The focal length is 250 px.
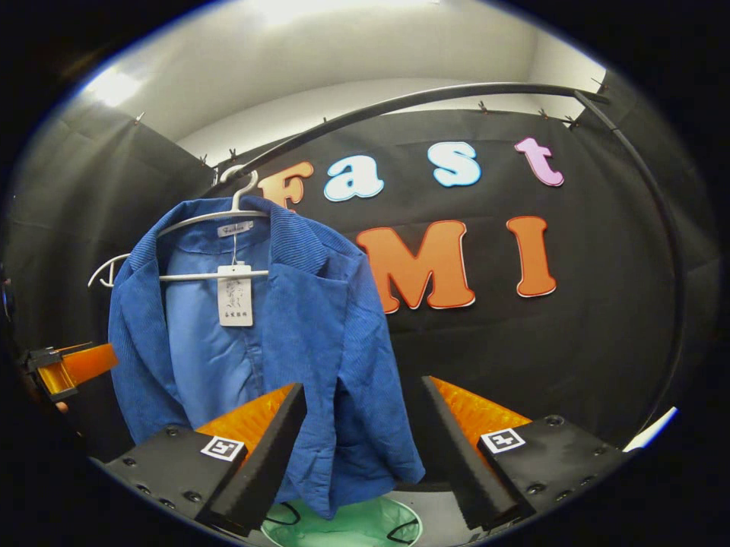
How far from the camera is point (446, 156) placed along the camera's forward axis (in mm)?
802

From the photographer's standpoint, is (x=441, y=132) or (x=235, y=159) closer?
(x=441, y=132)

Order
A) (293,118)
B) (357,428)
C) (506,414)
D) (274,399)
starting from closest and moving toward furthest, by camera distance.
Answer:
(506,414) → (274,399) → (357,428) → (293,118)

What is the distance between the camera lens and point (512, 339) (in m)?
0.696

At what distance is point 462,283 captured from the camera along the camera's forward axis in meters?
0.758

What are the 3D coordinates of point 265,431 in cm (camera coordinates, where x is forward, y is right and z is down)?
(7.6, -4.2, 7.7)

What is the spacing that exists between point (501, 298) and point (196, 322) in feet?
2.705

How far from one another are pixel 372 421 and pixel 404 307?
0.529m

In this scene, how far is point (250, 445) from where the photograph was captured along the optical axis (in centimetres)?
6.3

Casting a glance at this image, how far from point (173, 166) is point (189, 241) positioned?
883 mm

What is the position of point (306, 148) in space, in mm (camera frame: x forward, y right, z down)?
(950, -258, -650)

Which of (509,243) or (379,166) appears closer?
(509,243)

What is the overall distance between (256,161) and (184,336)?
29.9 centimetres

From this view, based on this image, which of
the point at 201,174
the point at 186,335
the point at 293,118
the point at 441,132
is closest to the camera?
the point at 186,335

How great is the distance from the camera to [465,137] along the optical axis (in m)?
0.793

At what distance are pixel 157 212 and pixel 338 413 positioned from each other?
3.365ft

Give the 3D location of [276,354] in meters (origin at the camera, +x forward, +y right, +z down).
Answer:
(0.263, -0.106, 0.110)

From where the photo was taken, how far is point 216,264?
30.7 centimetres

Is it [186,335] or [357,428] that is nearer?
[186,335]

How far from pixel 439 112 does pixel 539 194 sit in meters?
0.594

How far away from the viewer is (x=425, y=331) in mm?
778

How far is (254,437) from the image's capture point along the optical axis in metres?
0.070

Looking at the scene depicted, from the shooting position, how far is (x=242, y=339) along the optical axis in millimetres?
304
